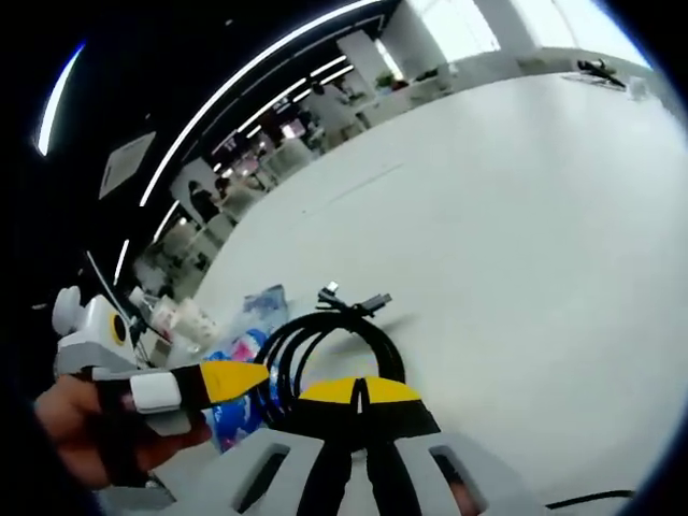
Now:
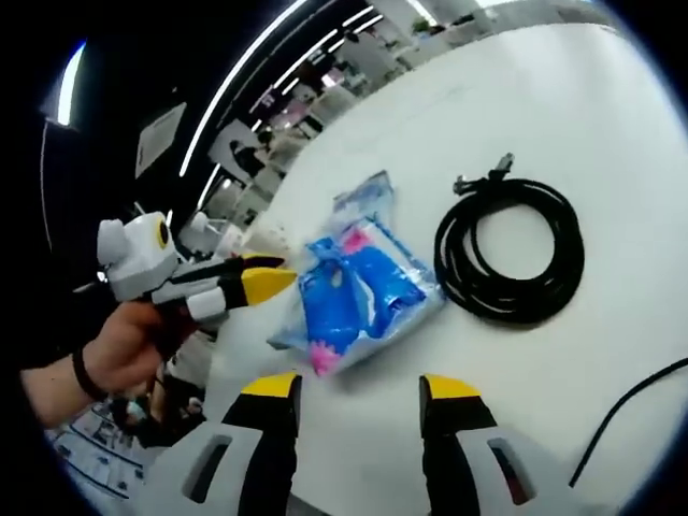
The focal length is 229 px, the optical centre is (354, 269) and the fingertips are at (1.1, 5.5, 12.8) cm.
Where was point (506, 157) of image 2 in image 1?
[382, 297]
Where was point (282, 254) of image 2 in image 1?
[203, 340]
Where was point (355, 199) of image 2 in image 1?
[258, 305]
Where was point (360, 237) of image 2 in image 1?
[245, 349]
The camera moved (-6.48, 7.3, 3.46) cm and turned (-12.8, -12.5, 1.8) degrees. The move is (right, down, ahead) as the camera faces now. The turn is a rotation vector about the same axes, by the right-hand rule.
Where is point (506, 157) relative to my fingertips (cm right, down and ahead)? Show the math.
Same point in image 1: (382, 297)
Lens distortion: too large to triangulate
Depth ≈ 13.5 cm
Right of the camera ≈ 12.0 cm
Down from the camera ≈ -8.8 cm
Offset = (right, down, depth) - fingertips = (12.0, -8.8, 13.5) - (1.1, 5.5, 12.8) = (10.9, -14.3, 0.7) cm
Would the fingertips close on that exact spot? no
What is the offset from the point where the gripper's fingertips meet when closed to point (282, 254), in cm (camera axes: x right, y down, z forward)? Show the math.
Same point in image 1: (203, 340)
Lens distortion: too large to triangulate
Depth ≈ 34.6 cm
Right of the camera ≈ -11.4 cm
Down from the camera ≈ -2.4 cm
Offset = (right, down, depth) - fingertips = (-11.4, -2.4, 34.6) - (1.1, 5.5, 12.8) = (-12.5, -7.9, 21.8) cm
Would the fingertips close on that exact spot? no
